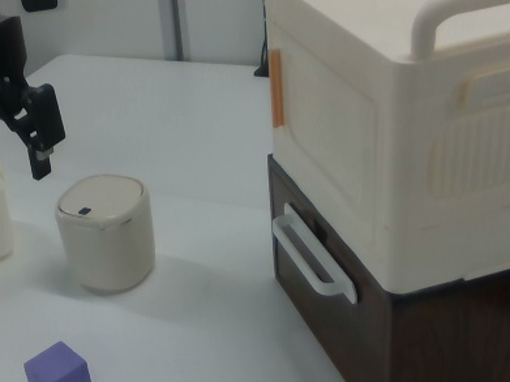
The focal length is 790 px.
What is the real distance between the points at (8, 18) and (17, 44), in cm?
2.6
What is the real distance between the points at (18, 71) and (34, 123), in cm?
5.1
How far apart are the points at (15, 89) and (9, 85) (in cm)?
0.6
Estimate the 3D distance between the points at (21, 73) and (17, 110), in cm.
4.0
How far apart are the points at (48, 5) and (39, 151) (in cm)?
14.6
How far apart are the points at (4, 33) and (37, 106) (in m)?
0.07
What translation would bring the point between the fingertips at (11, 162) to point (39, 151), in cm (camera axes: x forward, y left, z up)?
-5.4, -3.8, 0.5
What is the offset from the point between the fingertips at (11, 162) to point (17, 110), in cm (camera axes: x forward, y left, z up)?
-5.9, -1.7, 4.6
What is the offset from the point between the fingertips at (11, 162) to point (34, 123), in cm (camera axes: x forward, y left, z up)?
-8.3, -3.8, 3.0
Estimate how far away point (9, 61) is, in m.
0.74
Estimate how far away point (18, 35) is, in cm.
74.2
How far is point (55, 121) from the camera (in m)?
0.77
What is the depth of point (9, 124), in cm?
77.5
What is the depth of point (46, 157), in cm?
79.8
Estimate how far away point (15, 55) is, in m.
0.74
